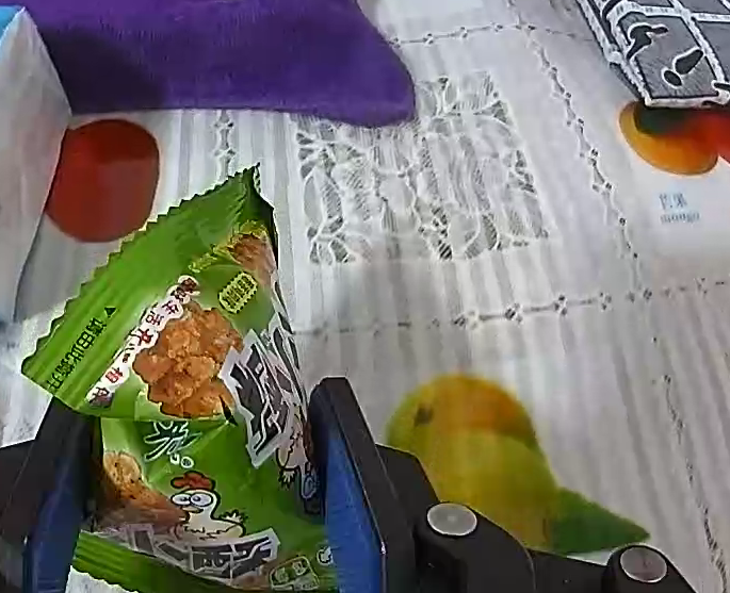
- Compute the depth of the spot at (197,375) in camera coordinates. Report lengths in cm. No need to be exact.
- ~8 centimeters.
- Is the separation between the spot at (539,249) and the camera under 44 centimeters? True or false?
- True.
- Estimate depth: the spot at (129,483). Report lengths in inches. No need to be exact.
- ~3 inches.
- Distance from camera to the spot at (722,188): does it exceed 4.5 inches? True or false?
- True.
